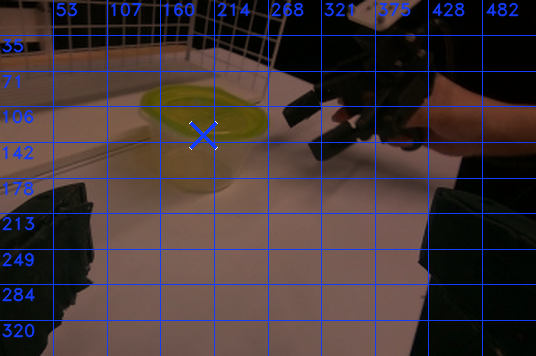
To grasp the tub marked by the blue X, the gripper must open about 9.7 centimeters.
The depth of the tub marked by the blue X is 24.3 centimeters.
